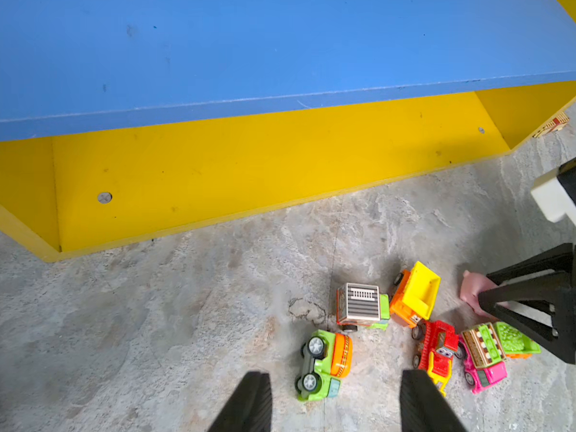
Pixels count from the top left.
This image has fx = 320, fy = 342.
Q: How far away from the viewer does pixel (57, 75) sit?
(A) 6 inches
(B) 11 inches
A: (A) 6 inches
Q: Which is the closer of the two, pixel (54, 2) or pixel (238, 272)?
(A) pixel (54, 2)
(B) pixel (238, 272)
A: (A) pixel (54, 2)
Q: Which one is farther, camera-wise: pixel (25, 163) or pixel (166, 96)?
(A) pixel (25, 163)
(B) pixel (166, 96)
A: (A) pixel (25, 163)
Q: Range to pixel (3, 421)?
(A) 9 inches
(B) 1 inch
(C) 2 inches
(D) 4 inches
A: (A) 9 inches
Q: How far into the scene is pixel (64, 380), counting from the camera?
(A) 9 inches
(B) 5 inches
A: (A) 9 inches
Q: Determine the distance from pixel (25, 163) to pixel (3, 421).
(A) 6 inches
(B) 3 inches
A: (A) 6 inches
